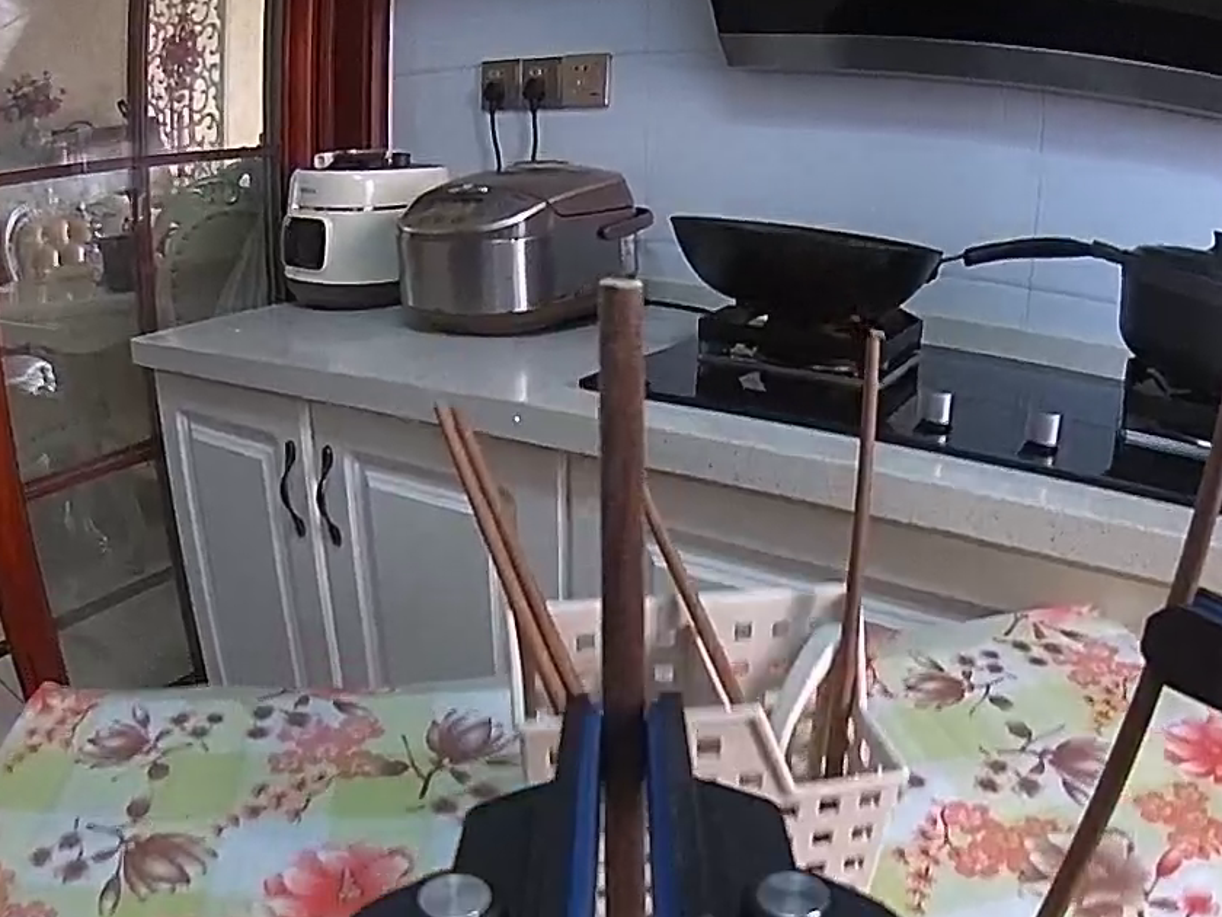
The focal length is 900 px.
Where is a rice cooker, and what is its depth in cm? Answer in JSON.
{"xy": [521, 253], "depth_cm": 110.8}
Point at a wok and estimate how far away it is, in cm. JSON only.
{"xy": [805, 261], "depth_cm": 86.8}
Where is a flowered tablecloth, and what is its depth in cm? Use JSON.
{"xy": [223, 858], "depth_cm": 40.0}
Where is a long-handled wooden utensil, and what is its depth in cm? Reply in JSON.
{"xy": [856, 566], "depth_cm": 35.8}
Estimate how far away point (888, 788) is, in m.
0.33
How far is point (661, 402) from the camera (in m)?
0.86
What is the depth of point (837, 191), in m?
1.21
